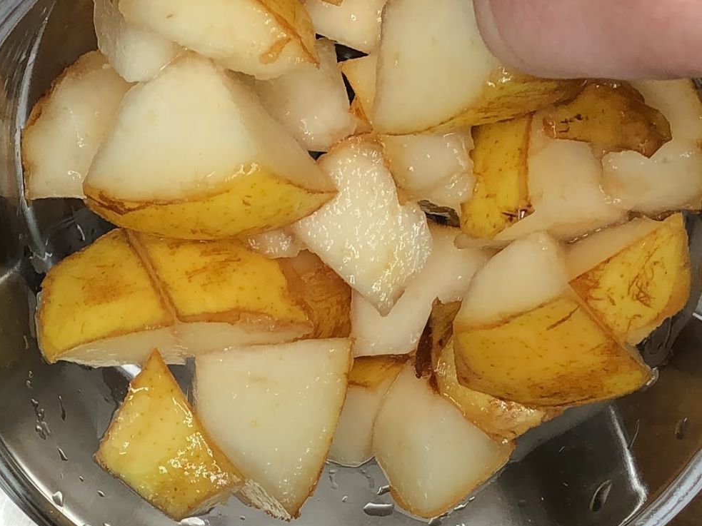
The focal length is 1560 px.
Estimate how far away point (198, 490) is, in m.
0.25
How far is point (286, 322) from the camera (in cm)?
24.1
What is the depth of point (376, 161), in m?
0.24
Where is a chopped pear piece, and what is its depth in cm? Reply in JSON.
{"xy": [203, 160], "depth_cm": 22.5}
